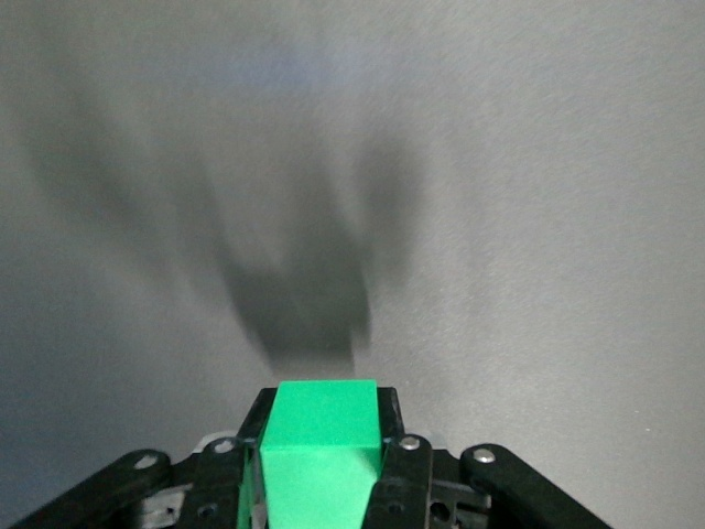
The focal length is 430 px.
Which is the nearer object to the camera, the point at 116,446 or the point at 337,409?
the point at 337,409

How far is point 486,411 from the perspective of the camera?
0.626ft

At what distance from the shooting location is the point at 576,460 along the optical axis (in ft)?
0.652

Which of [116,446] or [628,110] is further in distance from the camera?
[116,446]

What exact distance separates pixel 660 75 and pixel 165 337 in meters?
0.208

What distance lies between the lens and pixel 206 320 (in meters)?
0.177

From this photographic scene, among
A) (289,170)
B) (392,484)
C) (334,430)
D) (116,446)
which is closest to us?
(392,484)

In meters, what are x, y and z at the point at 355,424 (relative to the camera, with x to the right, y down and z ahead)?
(0.000, 0.047, 0.128)

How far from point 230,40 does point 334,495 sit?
145mm

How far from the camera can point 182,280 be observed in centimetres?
17.1

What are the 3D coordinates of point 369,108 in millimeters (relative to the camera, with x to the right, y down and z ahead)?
(5, -55, 146)

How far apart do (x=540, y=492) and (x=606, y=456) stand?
5.24 inches

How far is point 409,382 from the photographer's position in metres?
0.186

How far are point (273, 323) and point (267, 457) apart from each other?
67 mm

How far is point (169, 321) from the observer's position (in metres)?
0.178

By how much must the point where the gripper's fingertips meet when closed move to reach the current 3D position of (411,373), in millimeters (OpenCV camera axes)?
(34, -17, 21)

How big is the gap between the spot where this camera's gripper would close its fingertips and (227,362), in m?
0.054

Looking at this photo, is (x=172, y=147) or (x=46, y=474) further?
(x=46, y=474)

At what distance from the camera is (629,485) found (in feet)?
0.669

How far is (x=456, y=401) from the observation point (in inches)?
7.45

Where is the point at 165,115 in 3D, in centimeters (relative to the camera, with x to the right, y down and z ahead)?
(-6.5, -5.3, 14.6)

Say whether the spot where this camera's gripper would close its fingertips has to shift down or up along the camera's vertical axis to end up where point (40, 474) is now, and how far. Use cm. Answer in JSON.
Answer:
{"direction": "down", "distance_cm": 3.8}

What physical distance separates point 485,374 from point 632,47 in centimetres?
13.1

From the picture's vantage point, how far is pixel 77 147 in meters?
0.151

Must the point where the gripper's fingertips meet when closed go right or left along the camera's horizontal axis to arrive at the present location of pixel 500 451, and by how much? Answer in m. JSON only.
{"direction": "right", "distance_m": 0.048}

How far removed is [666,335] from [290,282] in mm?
156

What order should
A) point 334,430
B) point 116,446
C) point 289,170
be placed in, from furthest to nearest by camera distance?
point 116,446 > point 289,170 > point 334,430
